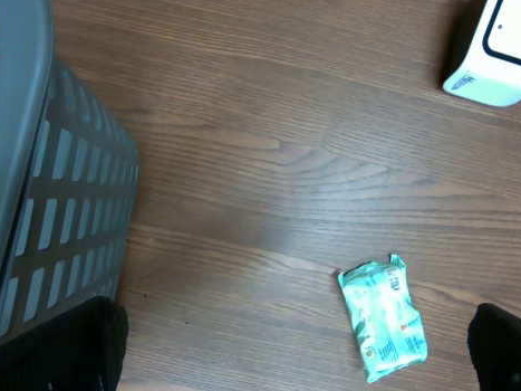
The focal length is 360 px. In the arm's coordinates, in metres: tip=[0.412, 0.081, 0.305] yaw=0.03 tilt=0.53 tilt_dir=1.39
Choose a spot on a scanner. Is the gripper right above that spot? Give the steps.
Scanner: at (510, 39)
Going straight down, the gripper lands at: (260, 237)
Offset right in the picture ≈ 0.249 m
Offset up in the picture ≈ 0.205 m
Picture right, in the arm's axes = (cos(yaw), sin(yaw)) = (cos(0.03), sin(0.03)) = (1.000, 0.030)
Picture up, in the arm's axes = (-sin(yaw), cos(yaw)) = (-0.030, 1.000)
Move = offset right * picture right + offset up * picture up = 0.249 * (1.000, 0.030) + 0.205 * (-0.030, 1.000) = (0.243, 0.212) m
Goal = tip + move = (0.412, 0.081) + (0.243, 0.212) = (0.655, 0.293) m
Distance to move = sqrt(0.243^2 + 0.212^2) = 0.322 m
Lined up (within 0.02 m)? 0.322 >= 0.02, so no
